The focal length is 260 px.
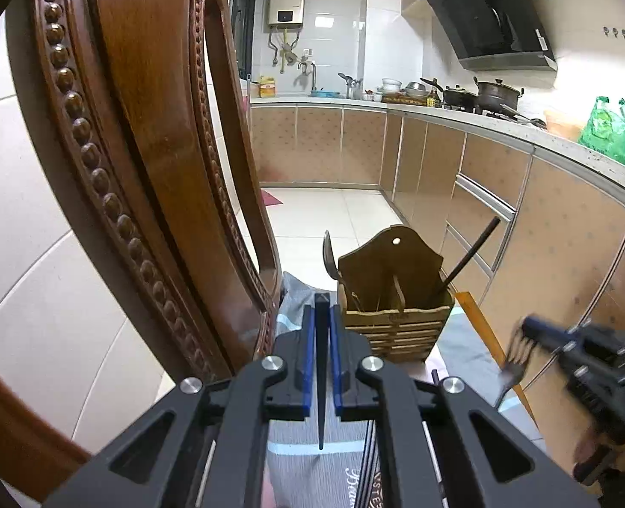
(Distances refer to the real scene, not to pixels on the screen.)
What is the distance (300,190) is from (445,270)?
1450mm

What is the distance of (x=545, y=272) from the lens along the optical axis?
1.736 feet

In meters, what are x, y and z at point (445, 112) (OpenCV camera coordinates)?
(0.633, -0.673, 1.009)

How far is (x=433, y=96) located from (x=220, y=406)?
7.137ft

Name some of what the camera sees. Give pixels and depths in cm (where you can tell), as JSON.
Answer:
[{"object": "cloth-covered worktop", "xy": [462, 355], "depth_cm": 35.4}, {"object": "wooden holder", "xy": [395, 312], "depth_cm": 29.0}, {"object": "fork", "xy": [515, 366]}]

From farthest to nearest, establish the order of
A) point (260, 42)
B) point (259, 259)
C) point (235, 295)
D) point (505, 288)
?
point (260, 42)
point (505, 288)
point (259, 259)
point (235, 295)

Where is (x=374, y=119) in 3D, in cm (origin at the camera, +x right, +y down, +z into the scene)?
(51.3, -111.7, 193.7)

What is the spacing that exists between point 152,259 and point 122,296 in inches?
1.12

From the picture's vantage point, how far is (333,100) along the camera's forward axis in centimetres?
186.0

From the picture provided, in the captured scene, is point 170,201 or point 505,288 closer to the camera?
point 170,201

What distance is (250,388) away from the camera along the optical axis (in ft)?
0.22

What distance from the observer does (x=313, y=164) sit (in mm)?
2174

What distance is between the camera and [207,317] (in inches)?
7.27

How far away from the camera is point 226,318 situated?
21.6 cm

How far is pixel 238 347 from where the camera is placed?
0.23 meters

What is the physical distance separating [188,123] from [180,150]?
0.03 metres

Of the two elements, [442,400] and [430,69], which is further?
[430,69]

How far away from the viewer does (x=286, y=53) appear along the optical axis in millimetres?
1994
